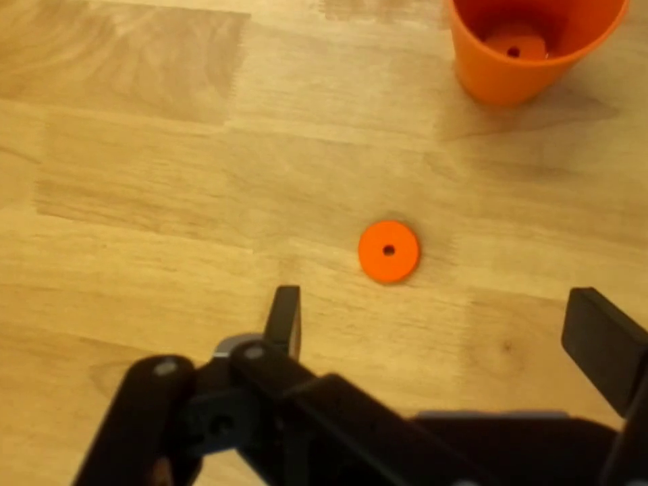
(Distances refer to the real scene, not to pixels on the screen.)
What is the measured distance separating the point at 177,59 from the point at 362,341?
0.220m

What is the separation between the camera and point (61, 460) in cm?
33.1

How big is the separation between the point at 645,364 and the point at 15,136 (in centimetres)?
38.8

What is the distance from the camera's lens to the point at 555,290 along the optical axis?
28.0cm

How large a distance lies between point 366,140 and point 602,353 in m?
0.201

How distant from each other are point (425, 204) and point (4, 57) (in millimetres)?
311

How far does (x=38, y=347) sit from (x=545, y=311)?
0.326 metres

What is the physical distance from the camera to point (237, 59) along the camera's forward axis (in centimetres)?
32.4

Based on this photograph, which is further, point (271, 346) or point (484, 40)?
point (484, 40)

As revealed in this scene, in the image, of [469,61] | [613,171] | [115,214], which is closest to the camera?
[469,61]

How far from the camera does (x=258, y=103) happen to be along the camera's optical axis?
0.320 metres

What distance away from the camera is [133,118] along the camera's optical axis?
335 mm

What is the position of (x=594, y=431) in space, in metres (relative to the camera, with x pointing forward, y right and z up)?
(0.091, 0.050, -0.035)

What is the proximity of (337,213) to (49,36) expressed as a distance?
0.783 feet

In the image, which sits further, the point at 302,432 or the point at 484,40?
the point at 484,40

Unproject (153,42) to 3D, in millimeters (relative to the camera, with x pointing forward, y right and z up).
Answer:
(336, -114, 134)

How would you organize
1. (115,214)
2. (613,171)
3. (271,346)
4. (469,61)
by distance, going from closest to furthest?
(271,346)
(469,61)
(613,171)
(115,214)

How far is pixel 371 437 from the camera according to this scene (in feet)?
0.266

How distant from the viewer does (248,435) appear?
0.116m

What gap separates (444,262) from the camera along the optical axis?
0.292m

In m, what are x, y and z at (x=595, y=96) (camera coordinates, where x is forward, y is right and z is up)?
(0.282, 0.157, 0.085)

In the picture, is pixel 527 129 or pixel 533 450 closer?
pixel 533 450

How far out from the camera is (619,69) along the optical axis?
28.1 cm
